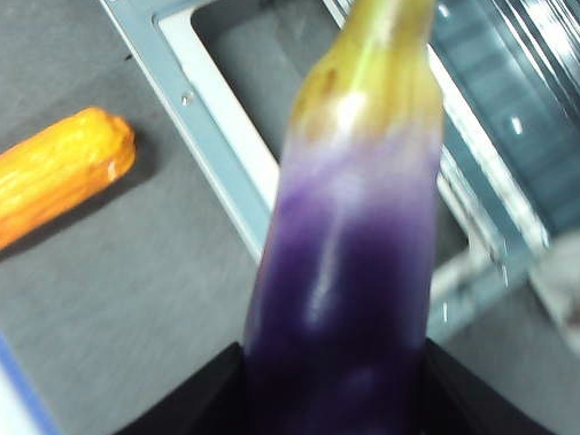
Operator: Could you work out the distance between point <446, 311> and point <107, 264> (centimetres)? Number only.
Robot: 22.9
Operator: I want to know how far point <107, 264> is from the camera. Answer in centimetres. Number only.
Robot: 33.5
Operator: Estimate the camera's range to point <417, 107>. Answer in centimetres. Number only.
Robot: 10.2
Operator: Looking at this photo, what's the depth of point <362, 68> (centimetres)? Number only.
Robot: 10.2
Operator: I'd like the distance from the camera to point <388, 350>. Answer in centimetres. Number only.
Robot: 9.6
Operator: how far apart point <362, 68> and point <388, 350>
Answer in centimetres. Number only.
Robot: 5.5
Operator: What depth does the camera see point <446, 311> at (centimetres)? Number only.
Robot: 35.8
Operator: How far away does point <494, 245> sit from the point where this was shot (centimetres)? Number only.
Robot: 36.0
